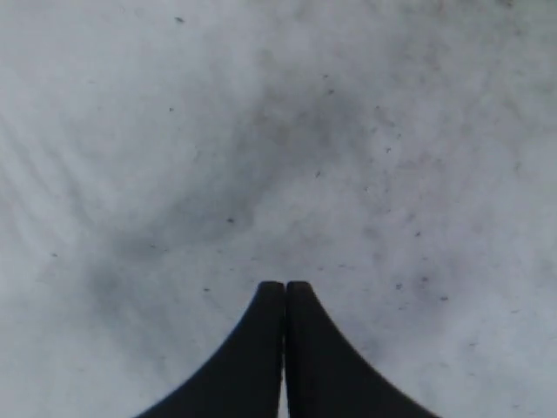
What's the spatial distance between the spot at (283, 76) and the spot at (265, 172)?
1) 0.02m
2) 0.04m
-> 2) 0.04m
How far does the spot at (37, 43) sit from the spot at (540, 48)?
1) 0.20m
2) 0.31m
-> 1) 0.20m
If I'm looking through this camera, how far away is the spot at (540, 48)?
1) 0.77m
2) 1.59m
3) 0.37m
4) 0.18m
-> 4) 0.18m
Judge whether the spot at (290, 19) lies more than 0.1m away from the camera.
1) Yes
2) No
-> 1) Yes
